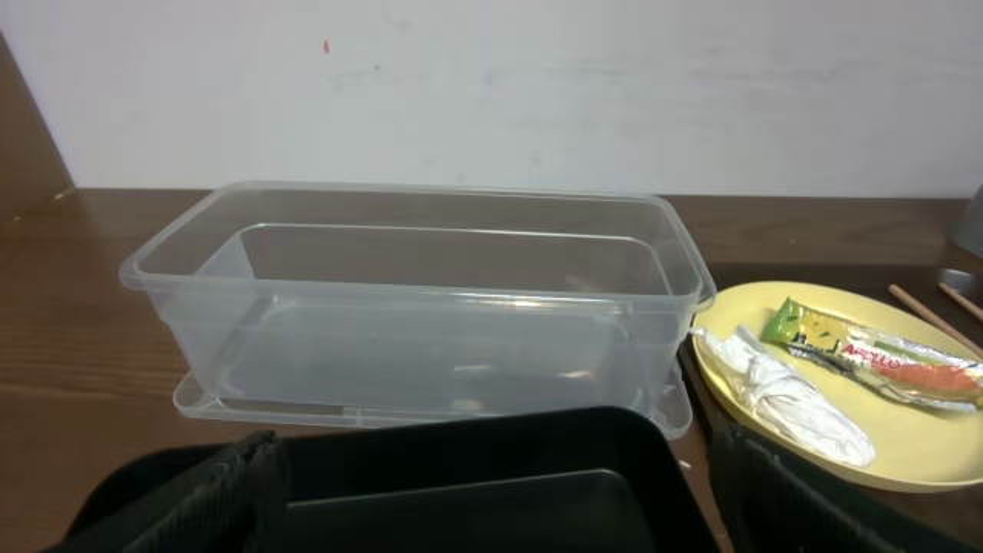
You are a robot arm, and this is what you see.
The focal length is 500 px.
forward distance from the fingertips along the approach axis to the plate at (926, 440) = 15 cm
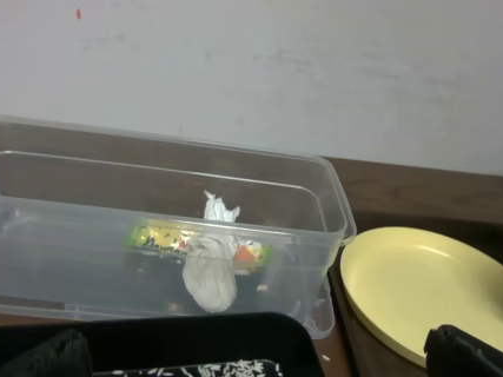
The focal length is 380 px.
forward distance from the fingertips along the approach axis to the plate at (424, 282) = 24 cm
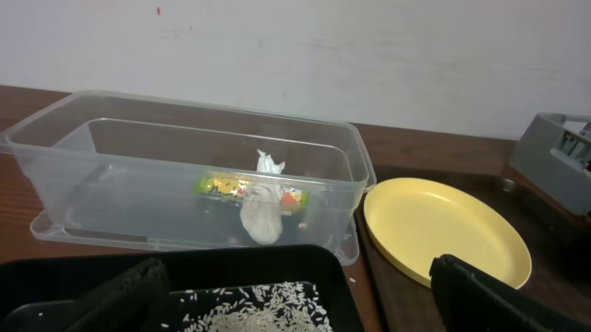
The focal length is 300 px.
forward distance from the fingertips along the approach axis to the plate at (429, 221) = 24 cm
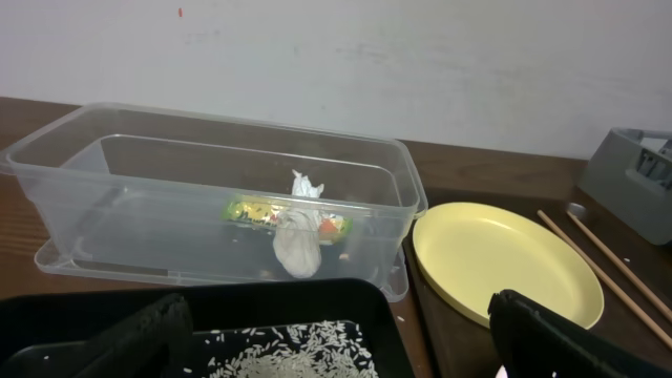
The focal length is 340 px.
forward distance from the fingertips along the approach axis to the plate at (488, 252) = 24 cm
